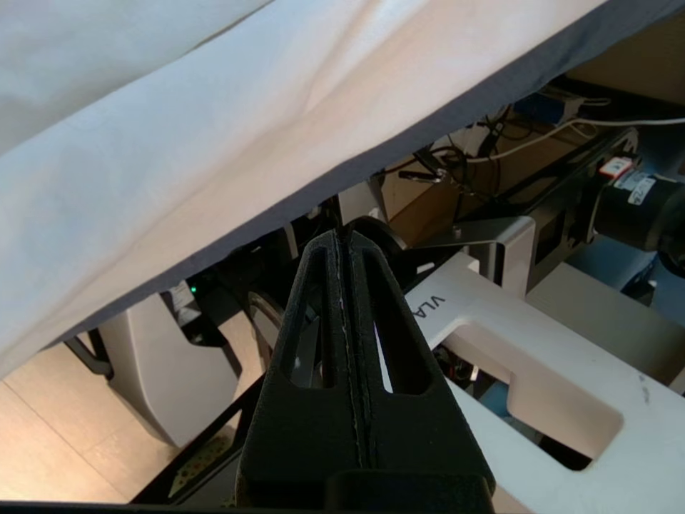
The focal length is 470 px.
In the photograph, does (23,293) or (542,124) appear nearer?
(23,293)

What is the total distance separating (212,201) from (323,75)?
0.065 meters

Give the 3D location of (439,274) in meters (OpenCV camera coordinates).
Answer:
(0.092, 0.017, 0.466)

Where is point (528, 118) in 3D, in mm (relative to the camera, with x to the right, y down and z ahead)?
(534, -401, 1414)

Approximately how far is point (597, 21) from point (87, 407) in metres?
1.062

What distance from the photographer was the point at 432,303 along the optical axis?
1.452 feet

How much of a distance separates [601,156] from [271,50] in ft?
1.740

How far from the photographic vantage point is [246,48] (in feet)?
0.488

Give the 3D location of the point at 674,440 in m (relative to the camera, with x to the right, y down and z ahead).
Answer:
(0.219, 0.122, 0.330)

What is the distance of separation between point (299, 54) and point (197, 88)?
3.8 centimetres

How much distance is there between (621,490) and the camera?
0.312m

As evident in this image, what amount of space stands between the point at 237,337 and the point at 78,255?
0.736m

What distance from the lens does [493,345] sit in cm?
41.7

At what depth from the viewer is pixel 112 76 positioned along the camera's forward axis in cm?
13.7

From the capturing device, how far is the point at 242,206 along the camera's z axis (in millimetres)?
207

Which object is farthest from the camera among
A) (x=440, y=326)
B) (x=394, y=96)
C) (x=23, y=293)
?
(x=440, y=326)

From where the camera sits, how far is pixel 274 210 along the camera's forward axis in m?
0.274

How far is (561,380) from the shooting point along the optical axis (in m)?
0.375

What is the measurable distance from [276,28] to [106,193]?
78 millimetres

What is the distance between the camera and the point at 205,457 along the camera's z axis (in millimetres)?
369

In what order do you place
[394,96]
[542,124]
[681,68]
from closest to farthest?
[394,96]
[681,68]
[542,124]

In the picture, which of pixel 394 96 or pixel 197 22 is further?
pixel 394 96
